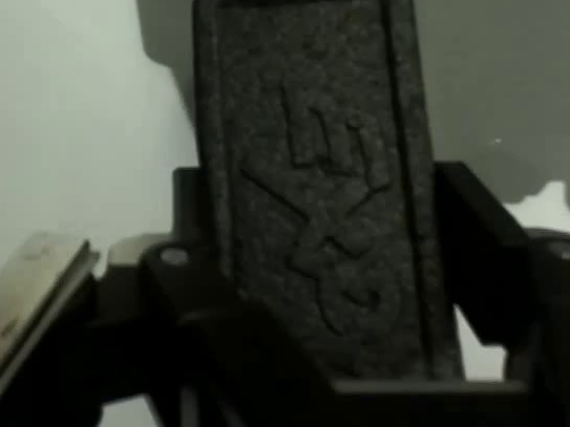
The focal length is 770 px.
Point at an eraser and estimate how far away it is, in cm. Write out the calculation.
Position in the image: (308, 62)
Edges: (209, 198), (432, 168)
Size in pixels = √((432 - 209)² + (198 - 168)²) = 225 px
Actual size ≈ 4.8 cm
Depth = focal length × actual size / size in pixels = 770 × 4.8 / 225 = 16.4 cm
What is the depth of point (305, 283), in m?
0.155
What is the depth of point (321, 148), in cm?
16.2
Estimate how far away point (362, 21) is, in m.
0.171
